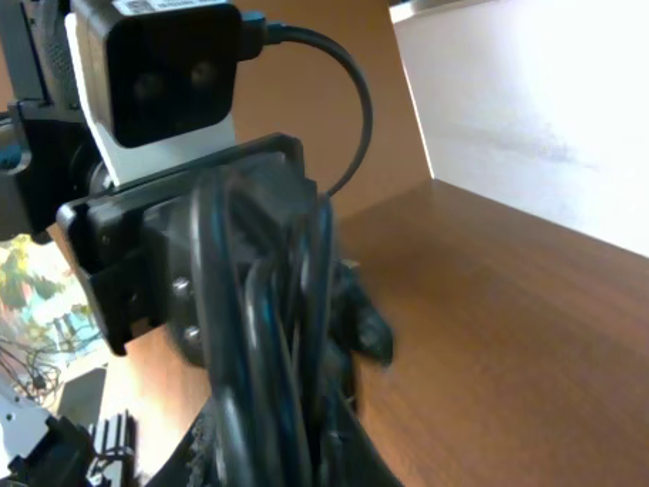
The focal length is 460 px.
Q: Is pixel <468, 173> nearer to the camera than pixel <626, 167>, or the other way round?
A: Pixel <626, 167>
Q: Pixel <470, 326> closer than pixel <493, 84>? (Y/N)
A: Y
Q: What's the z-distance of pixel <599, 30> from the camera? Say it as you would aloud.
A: Fifty-nine centimetres
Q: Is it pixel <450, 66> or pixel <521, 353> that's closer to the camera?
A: Pixel <521, 353>
